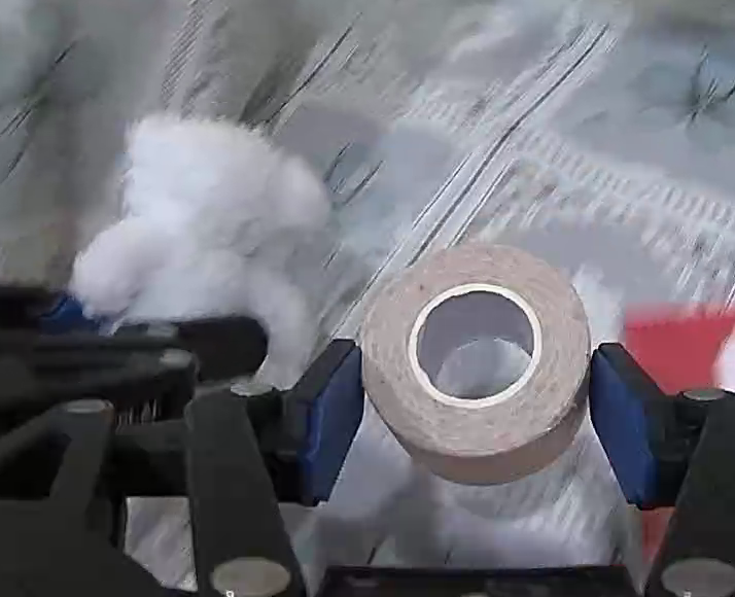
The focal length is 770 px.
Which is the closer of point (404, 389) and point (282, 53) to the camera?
point (404, 389)

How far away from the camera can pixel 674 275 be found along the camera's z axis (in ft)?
0.94

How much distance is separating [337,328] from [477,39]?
17.9cm

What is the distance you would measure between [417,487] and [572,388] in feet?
0.46

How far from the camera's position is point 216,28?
0.953 ft

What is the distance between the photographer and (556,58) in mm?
367

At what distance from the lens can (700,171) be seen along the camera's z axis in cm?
31.3

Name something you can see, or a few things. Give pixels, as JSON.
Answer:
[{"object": "white toy", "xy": [215, 203]}]

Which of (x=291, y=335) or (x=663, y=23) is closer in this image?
(x=291, y=335)

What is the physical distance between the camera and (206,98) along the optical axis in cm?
29.6

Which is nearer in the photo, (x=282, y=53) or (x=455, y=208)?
(x=455, y=208)

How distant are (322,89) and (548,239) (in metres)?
0.15

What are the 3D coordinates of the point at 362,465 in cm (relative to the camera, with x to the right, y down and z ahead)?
(-0.3, 6.1, 27.8)

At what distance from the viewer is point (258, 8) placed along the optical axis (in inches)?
12.58

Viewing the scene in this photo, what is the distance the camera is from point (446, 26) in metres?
0.39

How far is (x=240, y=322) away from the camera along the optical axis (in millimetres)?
212

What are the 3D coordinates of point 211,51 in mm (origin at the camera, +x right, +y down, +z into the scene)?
(-64, -95, 291)

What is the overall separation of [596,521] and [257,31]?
24.2cm
